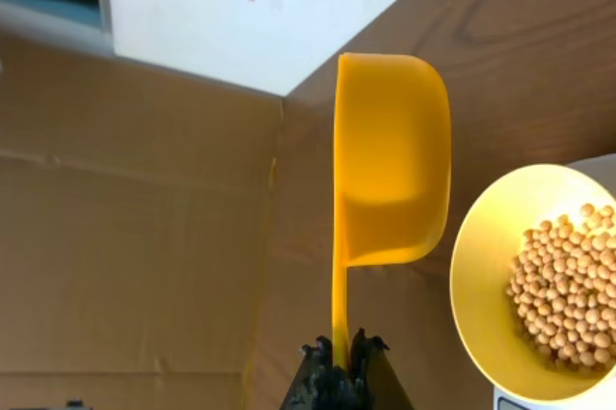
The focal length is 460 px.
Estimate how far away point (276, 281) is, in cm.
88.2
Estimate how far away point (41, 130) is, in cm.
83.5
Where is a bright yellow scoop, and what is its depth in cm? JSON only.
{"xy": [393, 120], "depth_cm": 11.0}
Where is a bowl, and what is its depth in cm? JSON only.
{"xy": [543, 192], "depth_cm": 25.4}
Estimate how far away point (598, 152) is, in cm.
29.7
